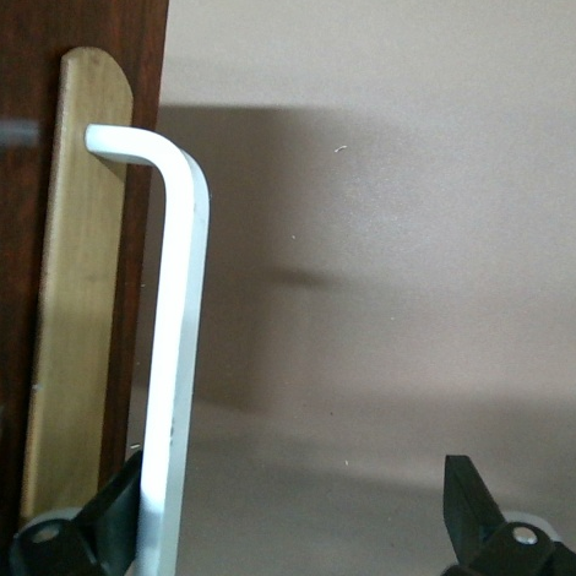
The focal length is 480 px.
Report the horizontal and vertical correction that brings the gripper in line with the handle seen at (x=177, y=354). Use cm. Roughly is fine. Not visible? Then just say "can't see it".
3 cm to the left, then 5 cm up

